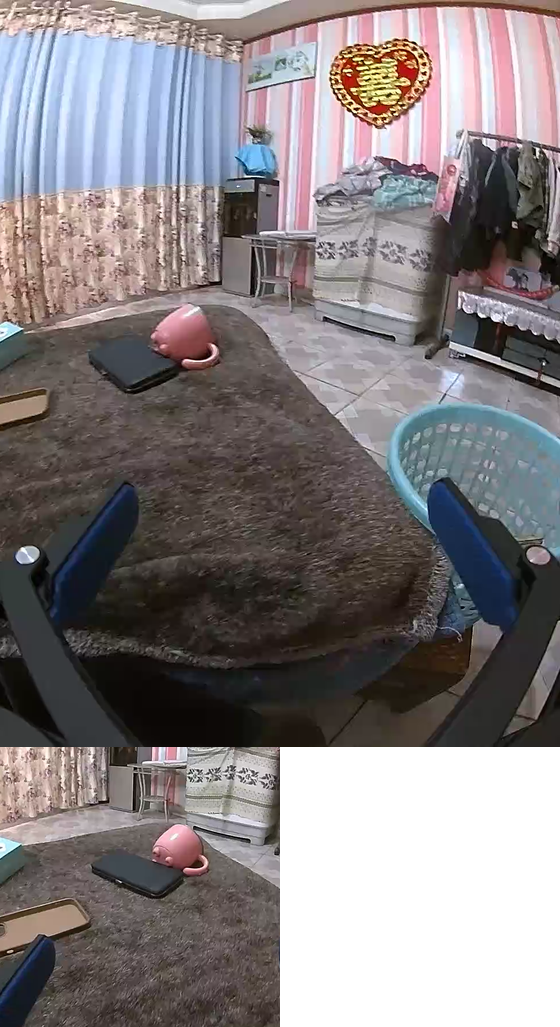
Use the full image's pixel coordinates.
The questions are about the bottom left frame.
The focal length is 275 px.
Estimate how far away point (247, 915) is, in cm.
37.7
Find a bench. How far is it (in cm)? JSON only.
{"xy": [166, 1022], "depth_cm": 21.8}
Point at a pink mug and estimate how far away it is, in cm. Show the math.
Location: (179, 851)
Opposite edges: (158, 838), (208, 860)
Size in the image = √((208 − 158)² + (860 − 838)²) = 55 px
Physical size ≈ 9.9 cm
Distance = focal length × physical size / size in the image = 275 × 9.9 / 55 = 49.5 cm
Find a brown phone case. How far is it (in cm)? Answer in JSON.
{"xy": [36, 926], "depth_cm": 33.1}
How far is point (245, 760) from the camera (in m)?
1.970
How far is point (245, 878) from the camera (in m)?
0.476
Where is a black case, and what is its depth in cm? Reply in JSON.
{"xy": [137, 873], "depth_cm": 45.6}
